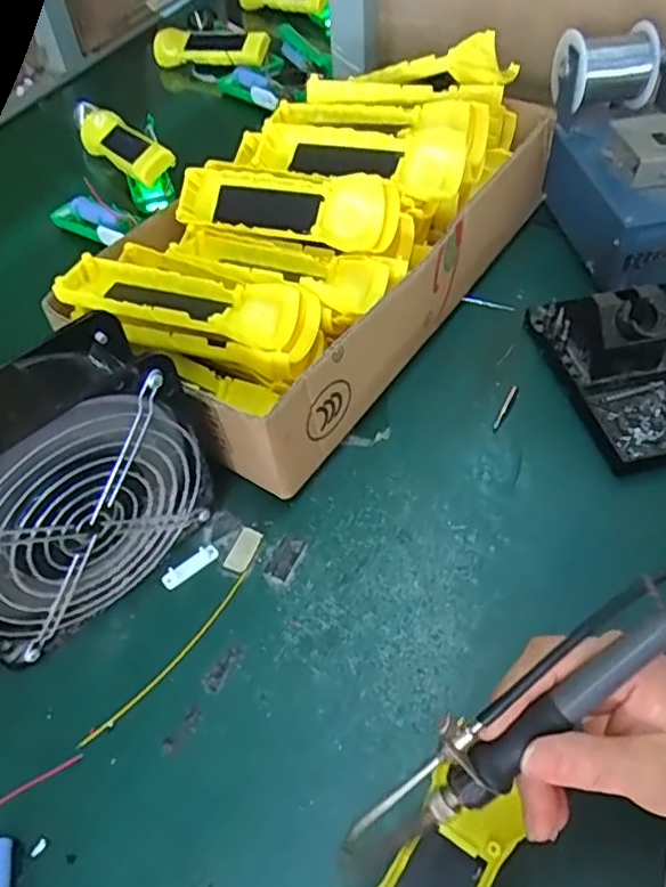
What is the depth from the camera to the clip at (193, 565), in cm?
40.8
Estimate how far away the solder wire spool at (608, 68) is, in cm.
56.5
